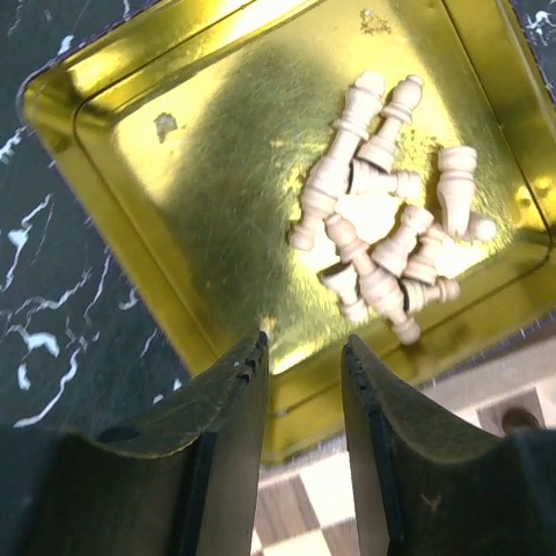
lateral correction for the light tan pawn near <379, 150> - right
lateral correction for the gold tin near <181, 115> - left
the light tan pawn near <379, 150> along-axis distance ahead of gripper - 9.9 cm
